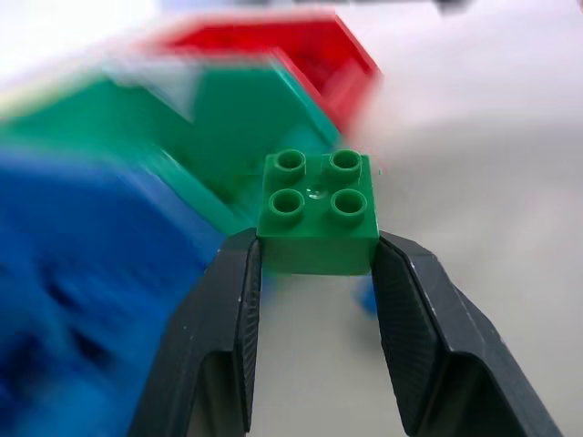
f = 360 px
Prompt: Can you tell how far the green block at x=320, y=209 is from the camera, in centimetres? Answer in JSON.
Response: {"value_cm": 10.1}

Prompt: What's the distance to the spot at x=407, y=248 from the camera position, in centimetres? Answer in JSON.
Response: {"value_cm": 8.4}

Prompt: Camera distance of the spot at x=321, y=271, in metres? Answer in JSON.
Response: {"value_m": 0.109}

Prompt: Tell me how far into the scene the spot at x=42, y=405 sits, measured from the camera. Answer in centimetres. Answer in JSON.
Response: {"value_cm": 16.2}

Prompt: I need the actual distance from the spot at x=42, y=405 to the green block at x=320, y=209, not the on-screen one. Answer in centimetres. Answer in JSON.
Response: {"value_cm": 16.3}

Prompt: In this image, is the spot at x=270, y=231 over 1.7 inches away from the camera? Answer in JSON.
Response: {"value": true}

